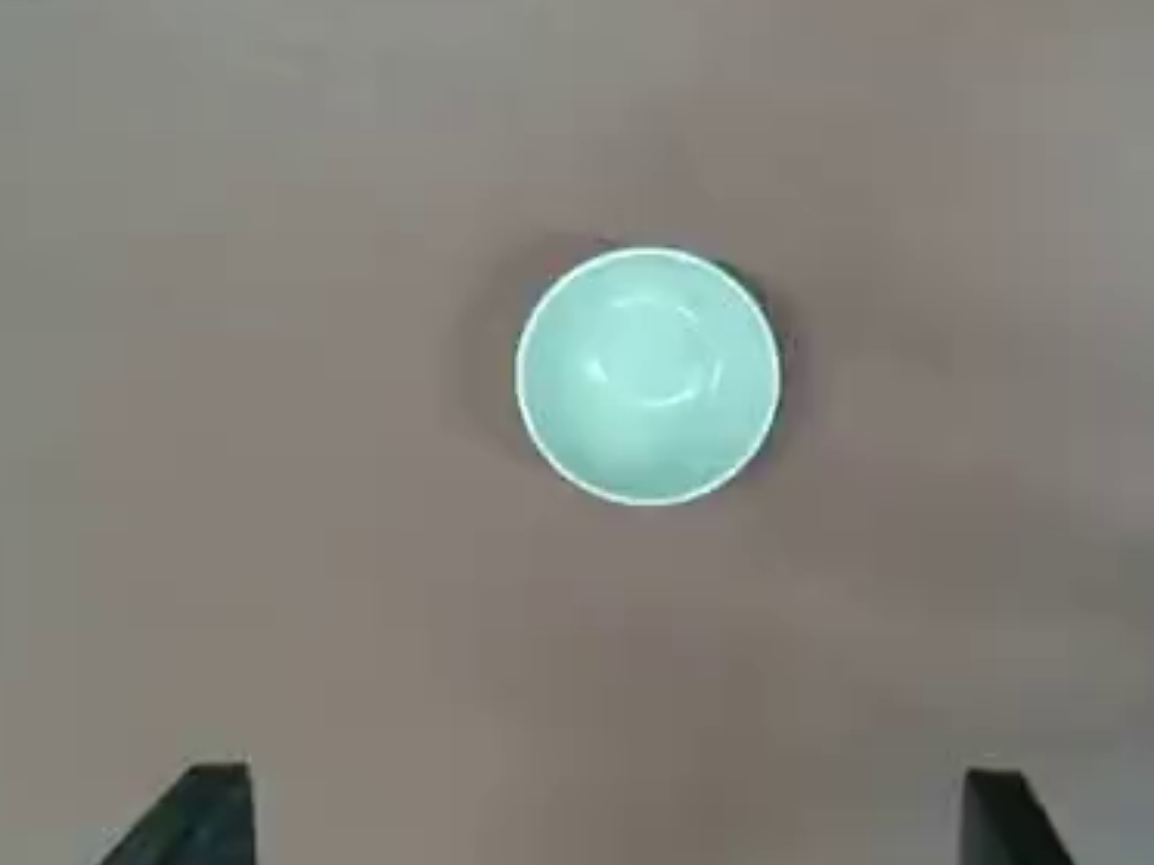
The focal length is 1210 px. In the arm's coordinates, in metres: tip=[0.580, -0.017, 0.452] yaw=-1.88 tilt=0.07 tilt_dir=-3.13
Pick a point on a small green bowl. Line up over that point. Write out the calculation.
Small green bowl: at (649, 370)
Where the gripper would land: (657, 330)
Offset right in the image ≈ -0.004 m
Offset up in the image ≈ -0.020 m
Image right, in the arm's axes = (cos(yaw), sin(yaw)) = (cos(-1.88), sin(-1.88)) = (-0.304, -0.953)
Image up, in the arm's axes = (-sin(yaw), cos(yaw)) = (0.953, -0.304)
Move = offset right * image right + offset up * image up = -0.004 * (-0.304, -0.953) + (-0.020) * (0.953, -0.304) = (-0.018, 0.010) m
New position = tip + move = (0.580, -0.017) + (-0.018, 0.010) = (0.562, -0.007) m
Length of the move = sqrt((-0.018)^2 + 0.010^2) = 0.021 m
Lined up before the move (within 0.02 m)? 0.021 >= 0.02, so no
